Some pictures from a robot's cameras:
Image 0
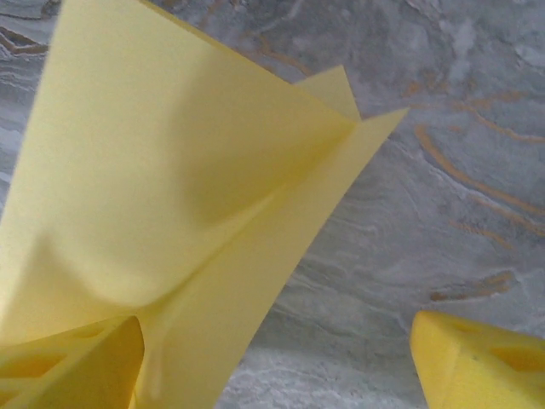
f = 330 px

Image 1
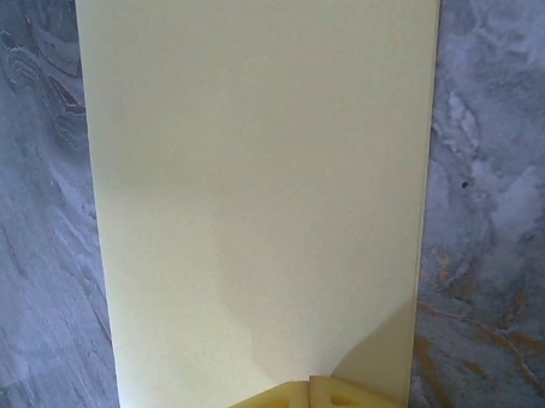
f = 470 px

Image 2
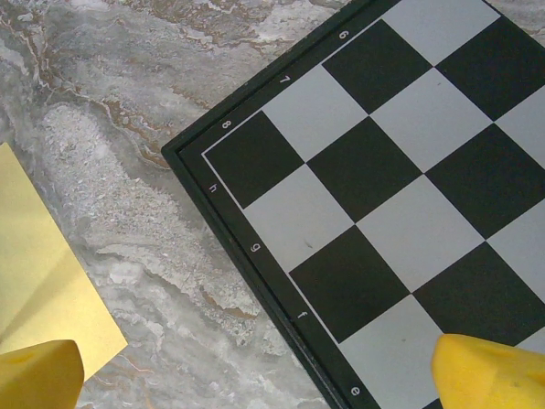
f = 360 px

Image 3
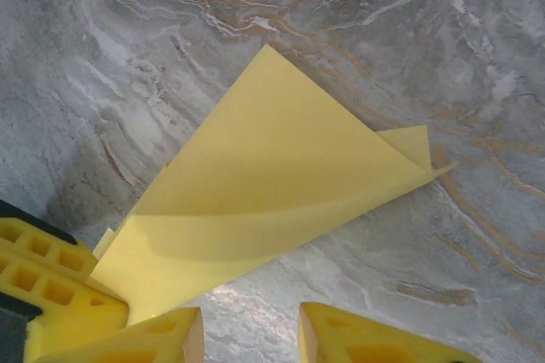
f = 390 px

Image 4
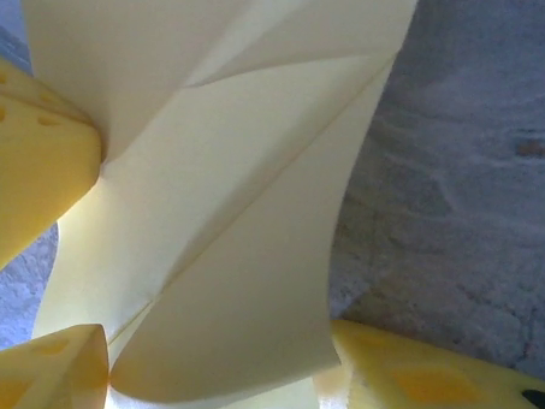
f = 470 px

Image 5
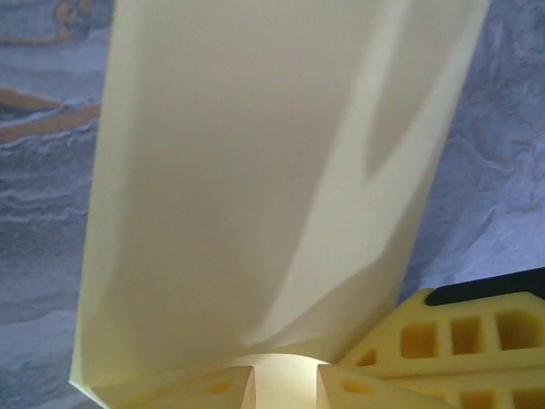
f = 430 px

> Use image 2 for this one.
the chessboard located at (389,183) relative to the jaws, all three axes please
Right 6.5 cm / up 1.5 cm / forward 9.3 cm.
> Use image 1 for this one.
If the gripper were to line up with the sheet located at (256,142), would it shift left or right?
Left.
